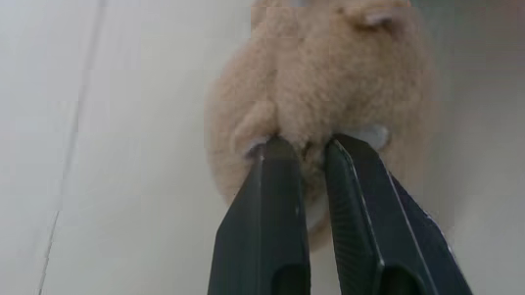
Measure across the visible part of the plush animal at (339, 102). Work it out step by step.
Real size ~ 5.9 cm
Edge pixels: (239, 51), (425, 146)
Size in pixels = sqrt((425 - 239)**2 + (146 - 51)**2) = 209 px
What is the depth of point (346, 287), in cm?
7.0
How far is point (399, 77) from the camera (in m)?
0.099
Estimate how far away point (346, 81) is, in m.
0.091
